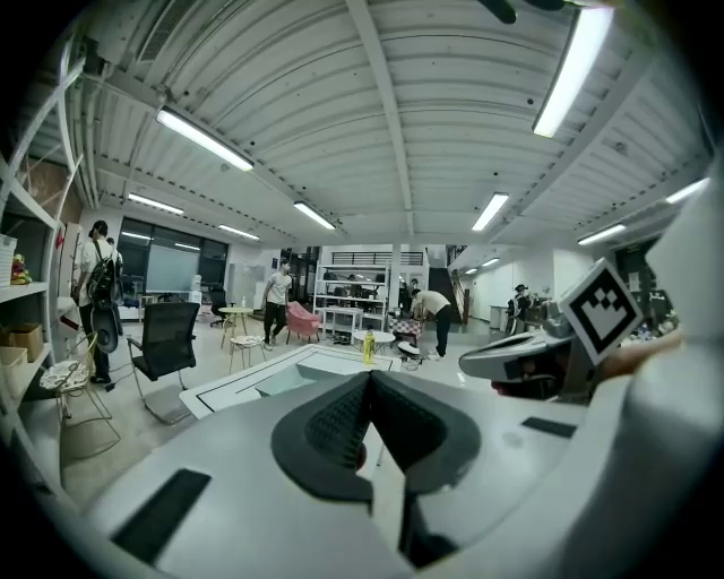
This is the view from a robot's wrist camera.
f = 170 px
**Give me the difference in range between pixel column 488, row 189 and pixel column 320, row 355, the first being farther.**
3.9 ft.

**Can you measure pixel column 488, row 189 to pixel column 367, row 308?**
11.7 ft.

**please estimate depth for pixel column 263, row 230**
13.9 ft.

